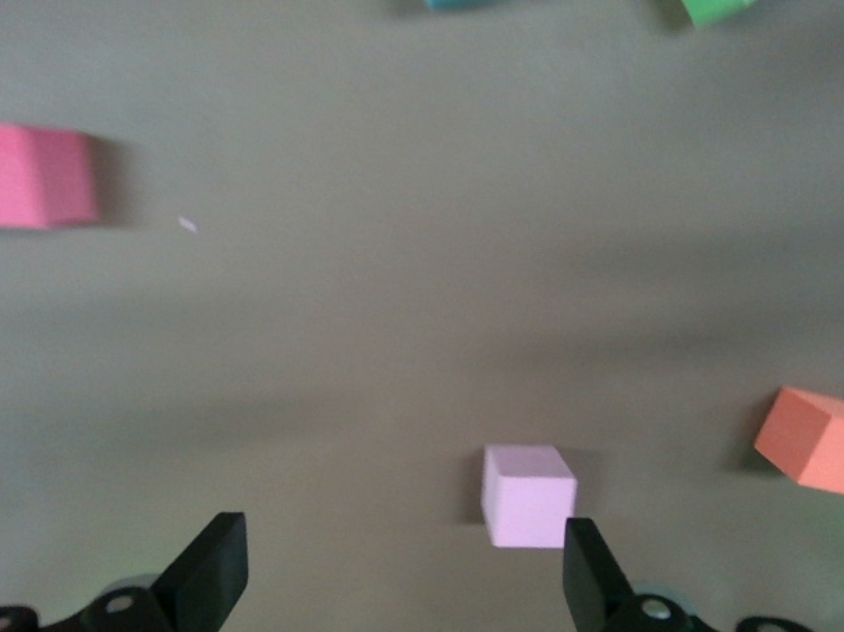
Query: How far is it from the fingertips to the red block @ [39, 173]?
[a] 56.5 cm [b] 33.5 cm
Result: b
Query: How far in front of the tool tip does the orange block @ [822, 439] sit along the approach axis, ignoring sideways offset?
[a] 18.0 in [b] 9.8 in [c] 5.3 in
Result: b
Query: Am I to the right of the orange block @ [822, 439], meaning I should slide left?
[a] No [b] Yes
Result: a
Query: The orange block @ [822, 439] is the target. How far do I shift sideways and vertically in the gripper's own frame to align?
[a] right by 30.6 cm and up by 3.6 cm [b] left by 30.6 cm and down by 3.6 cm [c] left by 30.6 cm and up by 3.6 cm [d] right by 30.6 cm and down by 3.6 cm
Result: d
